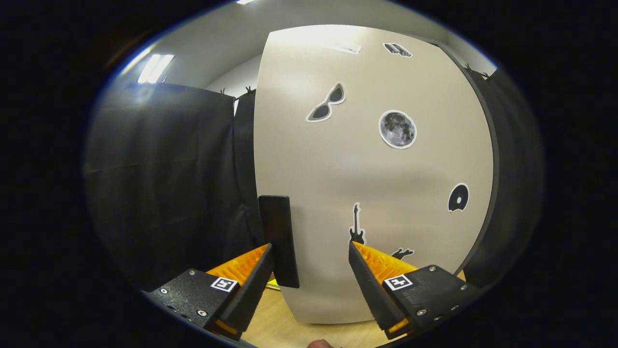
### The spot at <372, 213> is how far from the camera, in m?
0.154 m

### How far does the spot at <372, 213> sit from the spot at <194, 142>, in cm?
79.3 cm

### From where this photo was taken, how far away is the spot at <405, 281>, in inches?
2.6 in

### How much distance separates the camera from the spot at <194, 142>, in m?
0.575 m

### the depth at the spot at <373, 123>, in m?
0.149 m

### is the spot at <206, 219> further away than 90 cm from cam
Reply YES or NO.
NO

